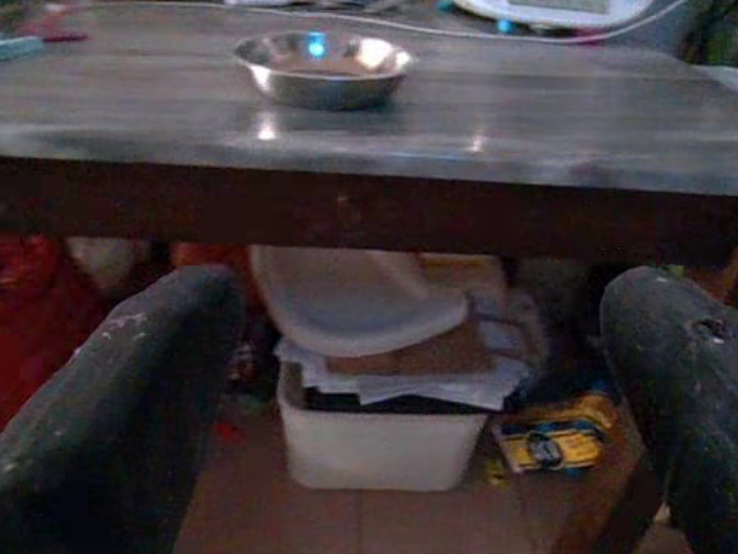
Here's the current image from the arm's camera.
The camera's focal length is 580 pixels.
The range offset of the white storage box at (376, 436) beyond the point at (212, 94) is 0.421 meters.
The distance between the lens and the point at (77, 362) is 0.068 meters.
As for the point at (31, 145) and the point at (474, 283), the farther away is the point at (474, 283).
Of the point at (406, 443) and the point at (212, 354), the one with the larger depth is the point at (406, 443).
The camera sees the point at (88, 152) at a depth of 0.338 meters.
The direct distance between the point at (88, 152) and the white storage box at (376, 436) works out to 0.596 meters.
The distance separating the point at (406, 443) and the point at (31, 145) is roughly 0.644 meters.
